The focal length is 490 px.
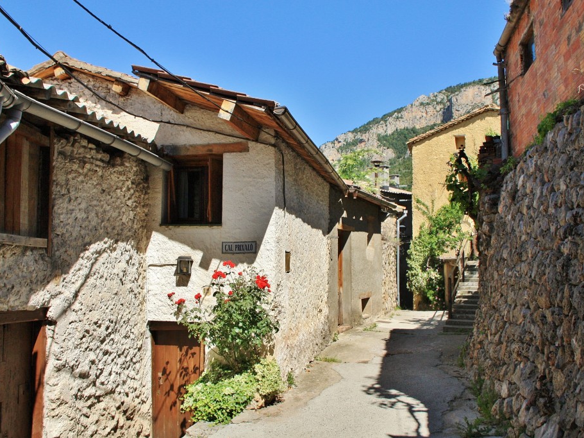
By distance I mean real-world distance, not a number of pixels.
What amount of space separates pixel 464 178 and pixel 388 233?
7.53 meters

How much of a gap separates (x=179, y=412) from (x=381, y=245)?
375 inches

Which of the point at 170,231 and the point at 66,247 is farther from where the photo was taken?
the point at 170,231

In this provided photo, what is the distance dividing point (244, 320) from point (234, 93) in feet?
9.73

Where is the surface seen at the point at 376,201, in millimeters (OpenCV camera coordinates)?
(2371, -503, 13720)

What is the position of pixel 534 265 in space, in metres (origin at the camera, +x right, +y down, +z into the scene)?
(2.67, 0.51, 5.36)

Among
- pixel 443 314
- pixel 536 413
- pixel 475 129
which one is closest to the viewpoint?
pixel 536 413

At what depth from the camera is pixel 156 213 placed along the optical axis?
7.49 meters

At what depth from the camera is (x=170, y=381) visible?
7288mm

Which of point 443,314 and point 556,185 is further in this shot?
point 443,314

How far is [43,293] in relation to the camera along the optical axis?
214 inches

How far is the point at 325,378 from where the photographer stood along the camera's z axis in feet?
27.3

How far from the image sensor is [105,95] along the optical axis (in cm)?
800

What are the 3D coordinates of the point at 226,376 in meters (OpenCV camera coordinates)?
(-0.89, 2.15, 6.73)

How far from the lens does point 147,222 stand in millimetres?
7477

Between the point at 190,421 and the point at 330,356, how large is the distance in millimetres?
3491

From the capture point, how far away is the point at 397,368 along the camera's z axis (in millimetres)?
8948

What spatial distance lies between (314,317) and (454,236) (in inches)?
447

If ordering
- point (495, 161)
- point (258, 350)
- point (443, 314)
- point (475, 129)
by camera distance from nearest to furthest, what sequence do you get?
point (258, 350) < point (495, 161) < point (443, 314) < point (475, 129)

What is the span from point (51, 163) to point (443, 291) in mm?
15708

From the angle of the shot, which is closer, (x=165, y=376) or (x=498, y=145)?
(x=165, y=376)

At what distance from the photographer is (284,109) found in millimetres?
6270

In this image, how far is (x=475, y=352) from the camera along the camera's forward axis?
7922 millimetres
